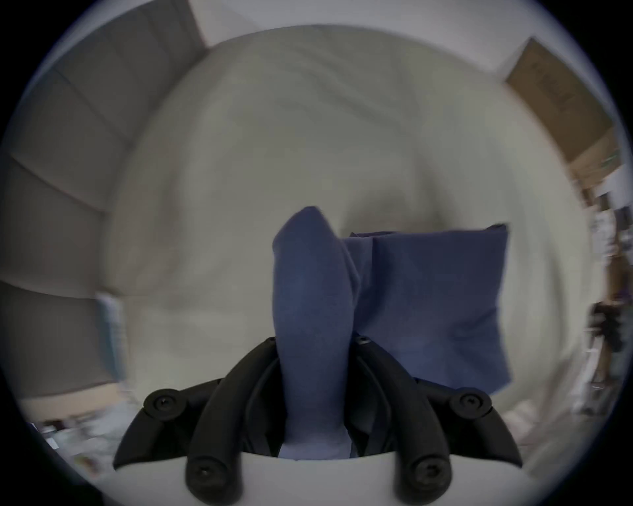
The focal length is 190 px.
the surface at (247,347) z distance from camera: 163 mm
depth of the surface at (418,188): 182 mm
nearer to lens (the surface at (311,409) / the surface at (388,223)): The surface at (311,409)
nearest to cam (the surface at (388,99)|the surface at (158,322)): The surface at (158,322)
depth to the surface at (439,128): 204 mm
the surface at (418,188) distance from the surface at (247,347): 247 mm
measured distance the surface at (158,322) to the surface at (388,99): 470 mm
